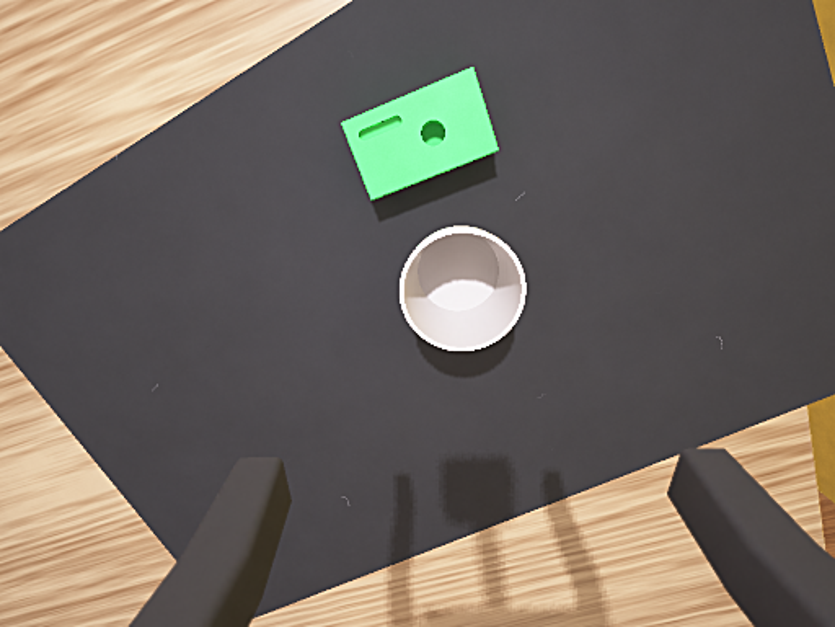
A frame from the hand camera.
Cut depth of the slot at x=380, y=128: 4 mm
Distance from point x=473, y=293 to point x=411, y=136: 96 mm
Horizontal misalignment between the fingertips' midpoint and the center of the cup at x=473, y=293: 9 mm
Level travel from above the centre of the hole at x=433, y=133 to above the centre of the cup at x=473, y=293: 78 mm
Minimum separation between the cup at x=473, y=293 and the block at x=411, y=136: 28 mm
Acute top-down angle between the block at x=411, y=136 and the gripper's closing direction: 19 degrees
